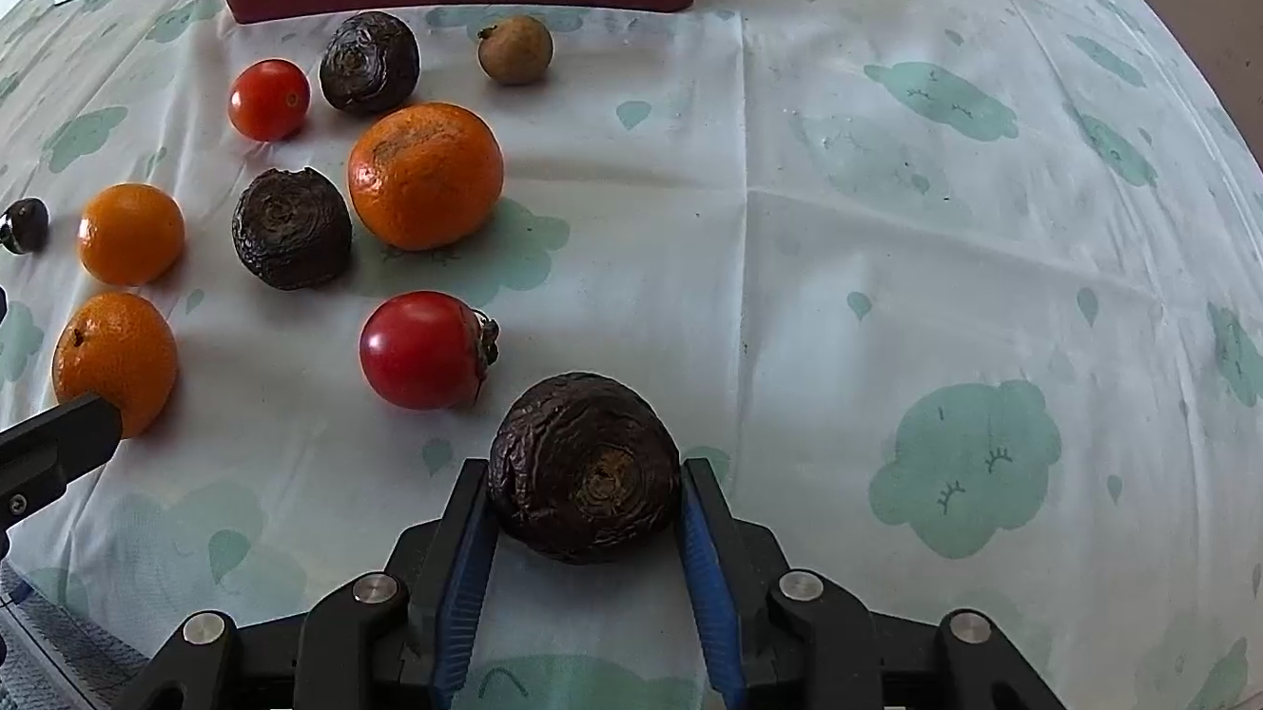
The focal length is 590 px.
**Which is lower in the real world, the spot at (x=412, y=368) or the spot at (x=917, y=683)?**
the spot at (x=412, y=368)

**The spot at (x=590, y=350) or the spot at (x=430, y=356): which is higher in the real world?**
the spot at (x=430, y=356)

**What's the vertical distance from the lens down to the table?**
approx. 13.0cm

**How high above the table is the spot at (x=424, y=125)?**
approx. 3.0cm

